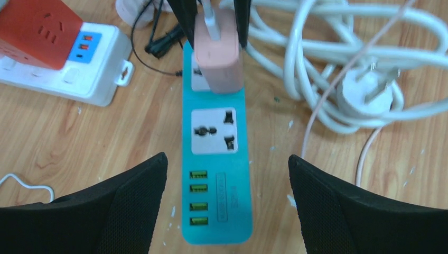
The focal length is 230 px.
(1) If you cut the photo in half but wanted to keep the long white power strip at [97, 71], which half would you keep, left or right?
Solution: Left.
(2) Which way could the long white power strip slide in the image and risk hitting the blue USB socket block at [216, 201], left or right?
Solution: Right.
